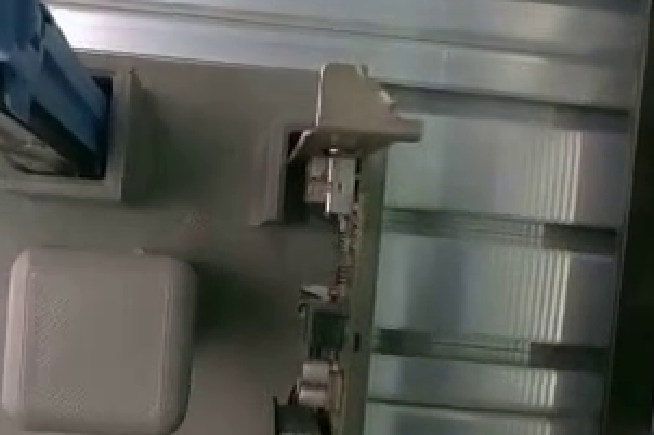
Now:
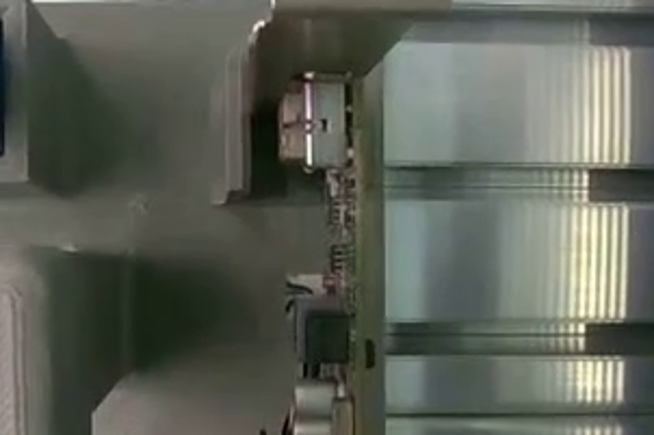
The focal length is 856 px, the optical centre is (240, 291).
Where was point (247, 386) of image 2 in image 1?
[263, 366]
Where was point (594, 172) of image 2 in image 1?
[546, 225]
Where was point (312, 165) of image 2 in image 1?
[329, 212]
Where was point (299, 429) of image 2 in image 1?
[303, 393]
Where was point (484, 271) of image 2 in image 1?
[453, 294]
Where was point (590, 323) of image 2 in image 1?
[533, 342]
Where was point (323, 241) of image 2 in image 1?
[331, 261]
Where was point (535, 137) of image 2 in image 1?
[503, 194]
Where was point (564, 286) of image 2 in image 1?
[515, 312]
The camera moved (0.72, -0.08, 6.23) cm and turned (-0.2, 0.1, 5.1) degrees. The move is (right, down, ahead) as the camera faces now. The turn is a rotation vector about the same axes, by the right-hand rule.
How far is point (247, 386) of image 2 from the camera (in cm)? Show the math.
Match in image 1: (263, 366)
Lens distortion: small
Without the rotation = (263, 366) rotated by (0.2, -0.1, -5.1) degrees = (268, 361)
Shift in y = 361 - 386 = -25 px
Pixels from centre = 361 - 291 = 70 px
Depth = (focal length × move down - pixels from centre × move ahead) / shift = (856 × (-0.08) - 70 × 6.23) / (-25) = (-68.48 - 436.1) / (-25) = -504.58 / (-25) = 20.2 cm
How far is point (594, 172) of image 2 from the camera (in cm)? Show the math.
Match in image 1: (546, 225)
Lens distortion: small
Without the rotation = (546, 225) rotated by (0.2, -0.1, -5.1) degrees = (537, 195)
Shift in x = 537 - 594 = -57 px
Pixels from centre = 537 - 240 = 297 px
Depth = (focal length × move right - pixels from centre × move ahead) / shift = (856 × 0.72 - 297 × 6.23) / (-57) = (616.32 - 1850.31) / (-57) = -1233.99 / (-57) = 21.6 cm
